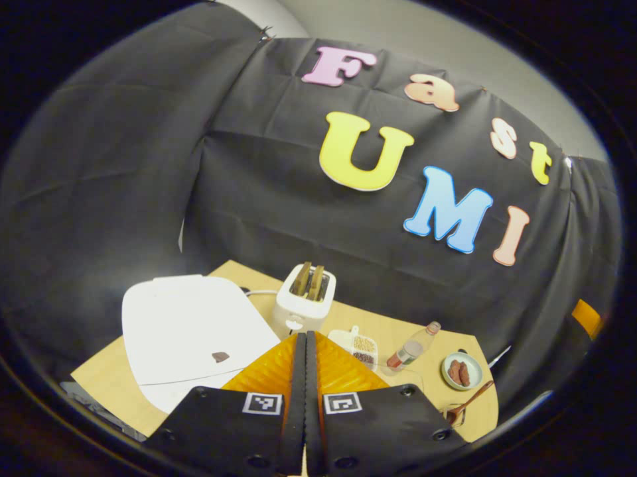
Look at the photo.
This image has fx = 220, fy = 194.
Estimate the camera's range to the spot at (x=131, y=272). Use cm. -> 63.3
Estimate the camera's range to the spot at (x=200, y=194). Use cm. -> 85.4
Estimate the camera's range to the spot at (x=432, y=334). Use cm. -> 42.0
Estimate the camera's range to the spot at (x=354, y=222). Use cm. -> 81.8
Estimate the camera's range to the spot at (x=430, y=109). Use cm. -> 64.0
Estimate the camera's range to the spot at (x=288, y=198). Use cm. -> 82.1
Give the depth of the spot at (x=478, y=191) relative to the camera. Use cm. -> 69.9
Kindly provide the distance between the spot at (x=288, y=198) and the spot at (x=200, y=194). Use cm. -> 43.7
